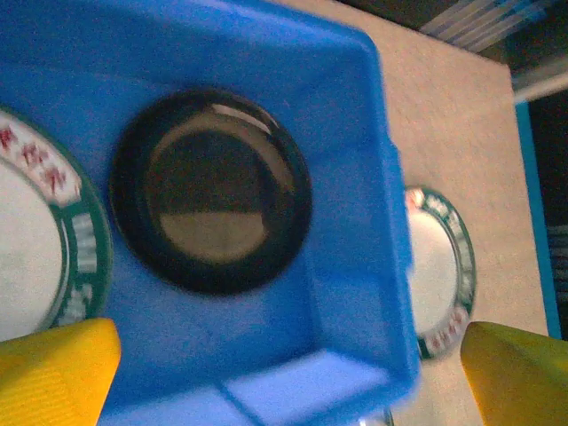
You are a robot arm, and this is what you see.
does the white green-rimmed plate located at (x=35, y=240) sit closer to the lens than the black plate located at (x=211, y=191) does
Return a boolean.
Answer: True
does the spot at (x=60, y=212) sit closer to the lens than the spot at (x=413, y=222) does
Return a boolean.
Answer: True
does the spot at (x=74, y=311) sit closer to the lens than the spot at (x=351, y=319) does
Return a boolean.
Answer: True
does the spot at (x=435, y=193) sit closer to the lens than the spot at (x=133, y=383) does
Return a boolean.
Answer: False
